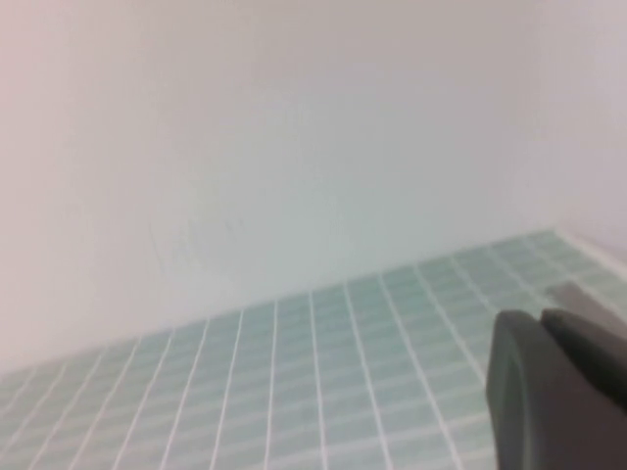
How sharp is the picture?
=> The picture is blurry, with soft edges throughout.
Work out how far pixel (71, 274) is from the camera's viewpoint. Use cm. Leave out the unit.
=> 77.2
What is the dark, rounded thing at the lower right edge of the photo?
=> Probably part of the gripper
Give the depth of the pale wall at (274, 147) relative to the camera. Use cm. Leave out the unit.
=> 70.4
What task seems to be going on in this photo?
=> No clear task can be made out, as nothing is being held or handled in view.
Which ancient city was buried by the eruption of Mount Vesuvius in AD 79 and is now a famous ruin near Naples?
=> Pompeii
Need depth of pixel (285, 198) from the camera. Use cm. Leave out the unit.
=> 73.3
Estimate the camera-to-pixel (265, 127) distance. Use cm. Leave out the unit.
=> 69.4
